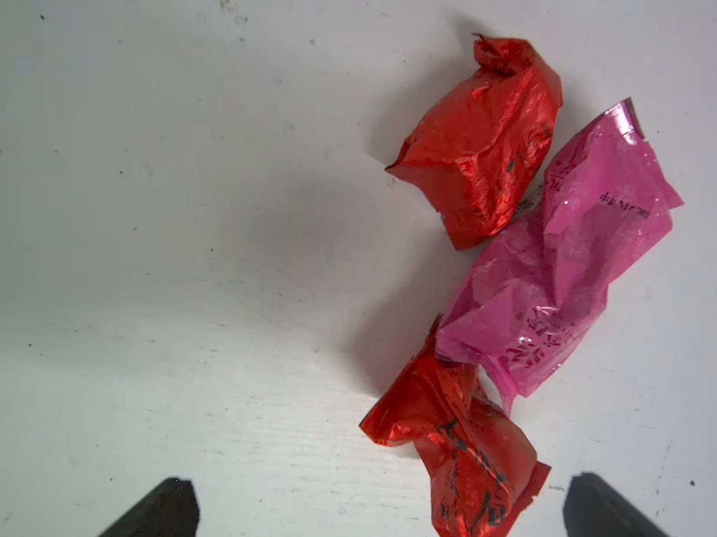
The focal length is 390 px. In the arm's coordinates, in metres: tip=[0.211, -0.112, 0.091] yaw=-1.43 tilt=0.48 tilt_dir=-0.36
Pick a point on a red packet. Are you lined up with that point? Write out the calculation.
Red packet: at (435, 411)
Where the gripper would land: (341, 382)
Gap right in the image ≈ 0.029 m
Gap up in the image ≈ 0.000 m
Image right, in the arm's axes = (cos(yaw), sin(yaw)) = (cos(-1.43), sin(-1.43)) = (0.140, -0.990)
Image up, in the arm's axes = (-sin(yaw), cos(yaw)) = (0.990, 0.140)
Move = gap right × image right + gap up × image up = 0.029 × (0.140, -0.990) + 0.000 × (0.990, 0.140) = (0.004, -0.029) m
Target = tip + move = (0.211, -0.112) + (0.004, -0.029) = (0.215, -0.141) m
Distance to move = √(0.004² + (-0.029)²) = 0.029 m
Lined up (within 0.02 m)? 0.029 ≥ 0.02, so no
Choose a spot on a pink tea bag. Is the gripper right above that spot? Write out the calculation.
Pink tea bag: at (525, 309)
Where the gripper would land: (341, 382)
Gap right in the image ≈ 0.064 m
Gap up in the image ≈ 0.034 m
Image right, in the arm's axes = (cos(yaw), sin(yaw)) = (cos(-1.43), sin(-1.43)) = (0.140, -0.990)
Image up, in the arm's axes = (-sin(yaw), cos(yaw)) = (0.990, 0.140)
Move = gap right × image right + gap up × image up = 0.064 × (0.140, -0.990) + 0.034 × (0.990, 0.140) = (0.043, -0.059) m
Target = tip + move = (0.211, -0.112) + (0.043, -0.059) = (0.254, -0.171) m
Distance to move = √(0.043² + (-0.059)²) = 0.073 m
Lined up (within 0.02 m)? 0.073 ≥ 0.02, so no
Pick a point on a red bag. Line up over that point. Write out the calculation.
Red bag: at (478, 145)
Where the gripper would land: (341, 382)
Gap right in the image ≈ 0.048 m
Gap up in the image ≈ 0.092 m
Image right, in the arm's axes = (cos(yaw), sin(yaw)) = (cos(-1.43), sin(-1.43)) = (0.140, -0.990)
Image up, in the arm's axes = (-sin(yaw), cos(yaw)) = (0.990, 0.140)
Move = gap right × image right + gap up × image up = 0.048 × (0.140, -0.990) + 0.092 × (0.990, 0.140) = (0.098, -0.035) m
Target = tip + move = (0.211, -0.112) + (0.098, -0.035) = (0.309, -0.147) m
Distance to move = √(0.098² + (-0.035)²) = 0.104 m
Already lined up (within 0.02 m)? 0.104 ≥ 0.02, so no
